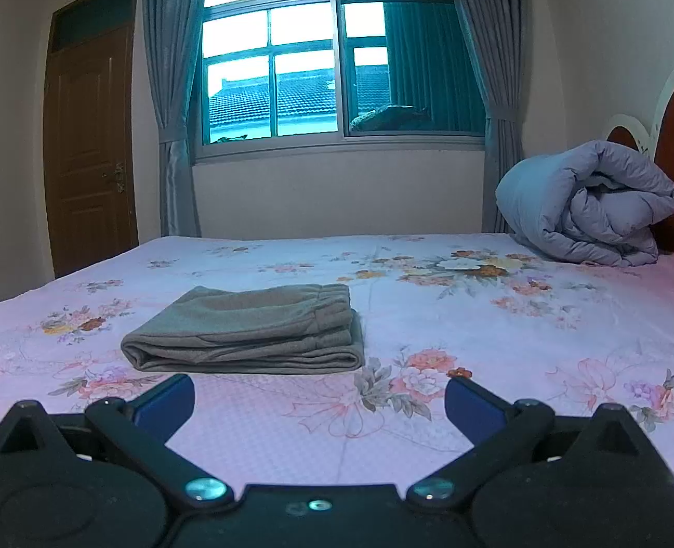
Distance of the spot at [604, 167] from the lens, in feet? Leave out the unit.
=> 2.6
Measure the straight-line distance from the spot at [62, 244] to the spot at [604, 167]. [feet] Leave out the unit.
=> 9.3
Not the pixel distance, the real one: how far is the spot at [574, 119] from the spot at [69, 253], in feet? Leave out the unit.
=> 10.1
I want to know how far the spot at [386, 291] is from the camera. [feet] Leave out the unit.
=> 2.3
How far is the spot at [386, 291] away from the spot at [262, 186], in feet? Leave out the unit.
=> 4.5
